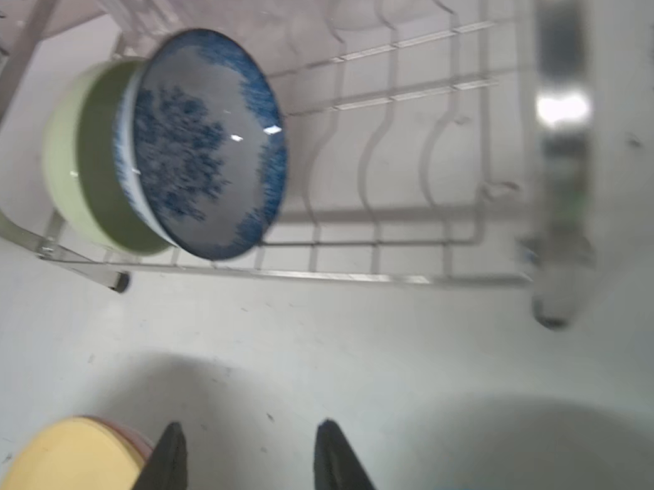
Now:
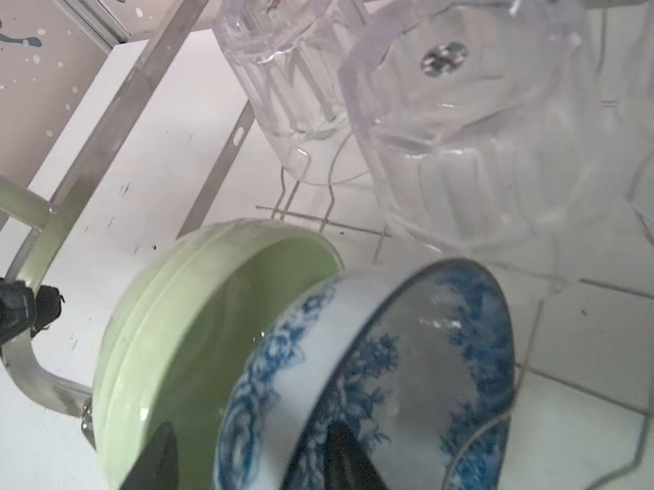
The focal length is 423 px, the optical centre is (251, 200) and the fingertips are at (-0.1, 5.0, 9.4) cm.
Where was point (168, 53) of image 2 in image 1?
[41, 21]
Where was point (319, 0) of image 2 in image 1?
out of view
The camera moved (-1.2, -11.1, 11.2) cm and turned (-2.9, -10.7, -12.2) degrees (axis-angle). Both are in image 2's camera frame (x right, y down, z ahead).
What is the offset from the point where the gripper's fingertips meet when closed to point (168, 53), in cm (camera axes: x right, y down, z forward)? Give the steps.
In image 1: (41, 21)
Lens distortion: small, but non-square pixels can throw off triangulation
Depth ≈ 22.1 cm
Right of the camera ≈ -4.3 cm
Down from the camera ≈ -7.2 cm
Offset = (right, down, depth) - fingertips = (-4.3, -7.2, 22.1) - (-0.1, 5.0, 9.4) = (-4.2, -12.2, 12.7) cm
Between the fingers? no
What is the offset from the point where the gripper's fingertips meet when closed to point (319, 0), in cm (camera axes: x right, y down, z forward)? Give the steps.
In image 1: out of view, so can't triangulate
Depth ≈ 18.4 cm
Right of the camera ≈ 3.0 cm
Down from the camera ≈ -8.1 cm
Offset = (right, down, depth) - fingertips = (3.0, -8.1, 18.4) - (-0.1, 5.0, 9.4) = (3.1, -13.1, 9.0) cm
Between the fingers? no
